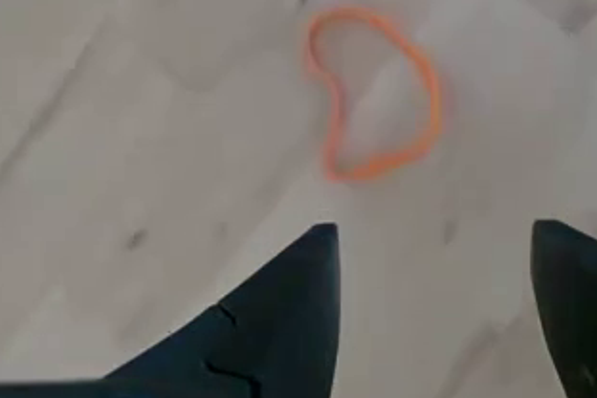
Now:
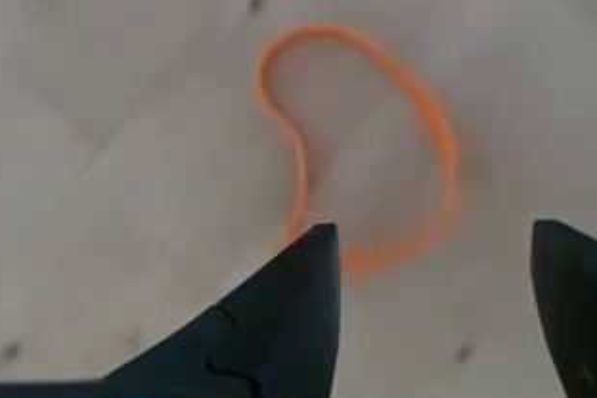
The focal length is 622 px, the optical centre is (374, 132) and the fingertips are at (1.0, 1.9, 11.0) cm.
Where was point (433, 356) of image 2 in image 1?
[426, 233]
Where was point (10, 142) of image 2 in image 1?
[136, 94]
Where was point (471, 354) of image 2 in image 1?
[455, 230]
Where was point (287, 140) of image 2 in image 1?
[327, 87]
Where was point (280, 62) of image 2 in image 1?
[321, 34]
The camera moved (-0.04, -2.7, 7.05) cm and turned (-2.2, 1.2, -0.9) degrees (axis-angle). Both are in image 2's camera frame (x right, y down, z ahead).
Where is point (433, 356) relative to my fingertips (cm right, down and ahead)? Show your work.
Match in image 1: (426, 233)
Lens distortion: small
Without the rotation = (426, 233) rotated by (2.2, -1.2, 0.9) degrees = (411, 209)
Parallax in y = 209 - 356 = -147 px
Pixels from centre = 209 - 132 = 77 px
Depth = (focal length * move down - pixels from centre * move ahead) / parallax = (622 * (-2.7) - 77 * 7.05) / (-147) = (-1679.4 - 542.85) / (-147) = -2222.25 / (-147) = 15.1 cm
Right of the camera = (x - centre x) * depth / focal length = (433 - 374) * 15.1 / 622 = 1.4 cm
Down from the camera = (y - centre y) * depth / focal length = (356 - 132) * 15.1 / 622 = 5.4 cm
From the fingertips = (right, down, depth) - fingertips = (1.4, 5.4, 15.1) - (1.0, 1.9, 11.0) = (0.4, 3.5, 4.1) cm
If I closed now, would that point be between the fingertips? no
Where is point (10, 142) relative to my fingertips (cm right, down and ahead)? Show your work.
Match in image 1: (136, 94)
Lens distortion: small
Without the rotation = (136, 94) rotated by (2.2, -1.2, 0.9) degrees = (121, 66)
Parallax in x = 121 - 10 = 111 px
Pixels from centre = 121 - 374 = -253 px
Depth = (focal length * move right - pixels from centre * move ahead) / parallax = (622 * (-0.04) - (-253) * 7.05) / 111 = (-24.88 - (-1783.65)) / 111 = 1758.77 / 111 = 15.8 cm
Right of the camera = (x - centre x) * depth / focal length = (10 - 374) * 15.8 / 622 = -9.2 cm
Down from the camera = (y - centre y) * depth / focal length = (142 - 132) * 15.8 / 622 = 0.3 cm
From the fingertips = (right, down, depth) - fingertips = (-9.2, 0.3, 15.8) - (1.0, 1.9, 11.0) = (-10.2, -1.6, 4.8) cm
If I closed now, would that point be between the fingertips? no
